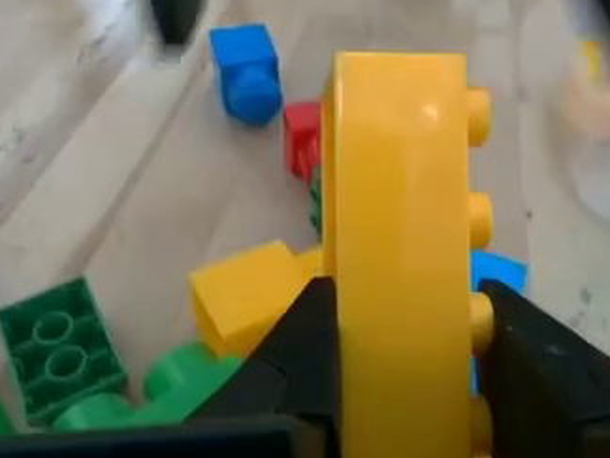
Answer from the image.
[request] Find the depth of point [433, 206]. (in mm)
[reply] 90 mm
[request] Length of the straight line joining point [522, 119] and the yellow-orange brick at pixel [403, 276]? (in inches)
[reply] 10.8 in
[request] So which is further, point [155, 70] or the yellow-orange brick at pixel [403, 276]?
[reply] point [155, 70]
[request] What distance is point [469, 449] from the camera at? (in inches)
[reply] 3.6 in
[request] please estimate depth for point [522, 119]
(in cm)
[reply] 33.3 cm
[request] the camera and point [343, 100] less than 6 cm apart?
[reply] no
